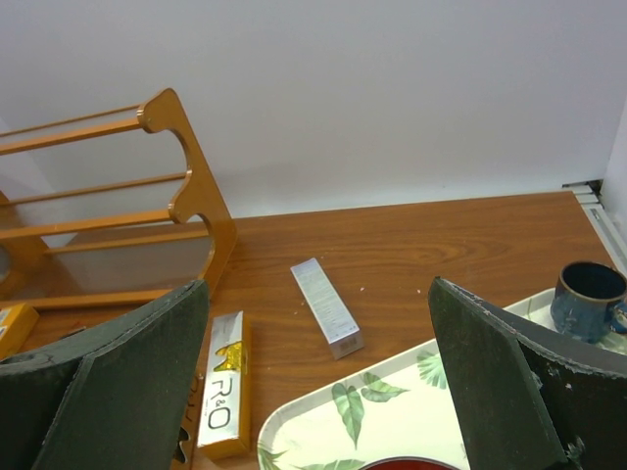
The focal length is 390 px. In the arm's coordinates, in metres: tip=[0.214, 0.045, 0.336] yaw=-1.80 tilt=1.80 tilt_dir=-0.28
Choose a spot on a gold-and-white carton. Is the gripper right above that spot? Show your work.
Gold-and-white carton: at (223, 384)
Spot straight below the gripper: below the image
Gap right in the image: about -0.190 m
Gap up in the image: about 0.161 m
Image right, in the arm's axes = (cos(yaw), sin(yaw)) = (cos(-1.80), sin(-1.80)) = (-0.227, -0.974)
Image up, in the arm's axes = (-sin(yaw), cos(yaw)) = (0.974, -0.227)
Move = gap right * image right + gap up * image up = -0.190 * (-0.227, -0.974) + 0.161 * (0.974, -0.227) = (0.200, 0.149) m
Goal = tip + move = (0.214, 0.045) + (0.200, 0.149) = (0.414, 0.194) m
Length of the move = sqrt(0.200^2 + 0.149^2) = 0.249 m
Lined up (within 0.02 m)? 0.249 >= 0.02, so no
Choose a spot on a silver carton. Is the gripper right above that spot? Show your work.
Silver carton: at (326, 306)
Spot straight below the gripper: below the image
Gap right in the image: about -0.060 m
Gap up in the image: about 0.263 m
Image right, in the arm's axes = (cos(yaw), sin(yaw)) = (cos(-1.80), sin(-1.80)) = (-0.227, -0.974)
Image up, in the arm's axes = (-sin(yaw), cos(yaw)) = (0.974, -0.227)
Move = gap right * image right + gap up * image up = -0.060 * (-0.227, -0.974) + 0.263 * (0.974, -0.227) = (0.270, -0.001) m
Goal = tip + move = (0.214, 0.045) + (0.270, -0.001) = (0.484, 0.044) m
Length of the move = sqrt(0.270^2 + (-0.001)^2) = 0.270 m
Lined up (within 0.02 m)? 0.270 >= 0.02, so no
